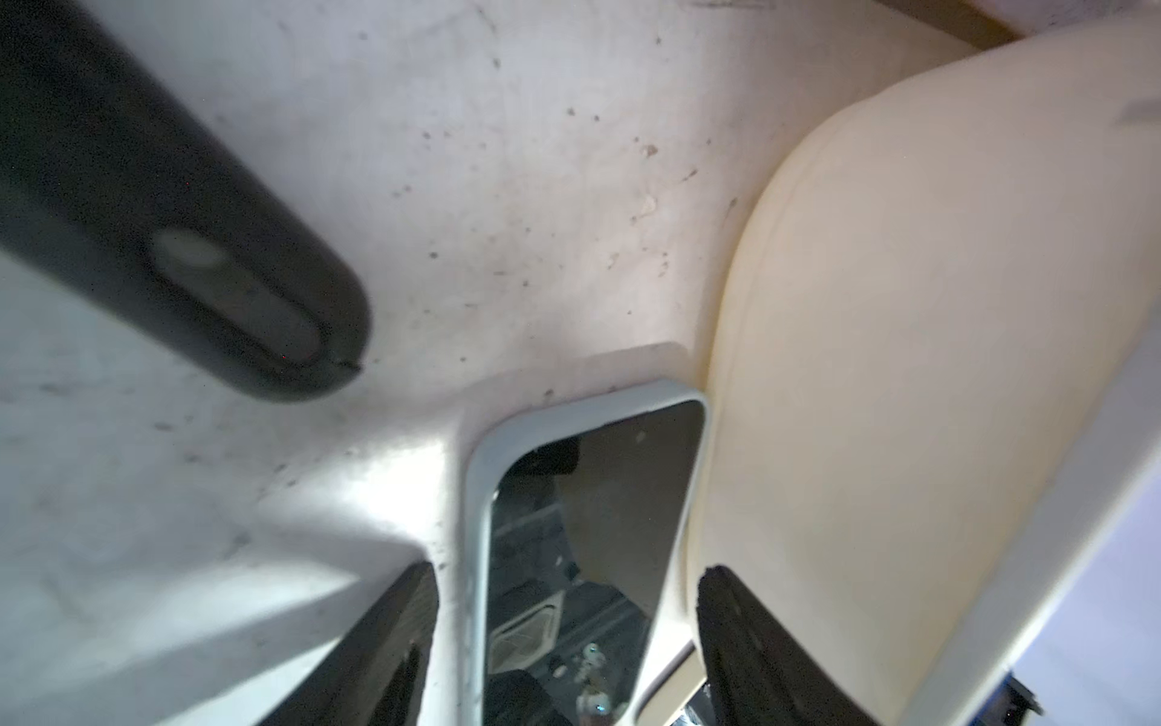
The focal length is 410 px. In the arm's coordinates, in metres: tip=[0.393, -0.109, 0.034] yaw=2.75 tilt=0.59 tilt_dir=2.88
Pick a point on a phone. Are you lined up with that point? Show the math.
Phone: at (585, 533)
Going straight down, the gripper lands at: (545, 551)
Gap right in the image ≈ 0.012 m
Gap up in the image ≈ -0.001 m
Image right, in the arm's axes = (cos(yaw), sin(yaw)) = (cos(2.75), sin(2.75)) = (-0.924, 0.382)
Image up, in the arm's axes = (-sin(yaw), cos(yaw)) = (-0.382, -0.924)
Move = gap right × image right + gap up × image up = 0.012 × (-0.924, 0.382) + (-0.001) × (-0.382, -0.924) = (-0.011, 0.006) m
Goal = tip + move = (0.393, -0.109) + (-0.011, 0.006) = (0.382, -0.103) m
Length of the move = √((-0.011)² + 0.006²) = 0.013 m
Lined up (within 0.02 m)? 0.013 < 0.02, so yes
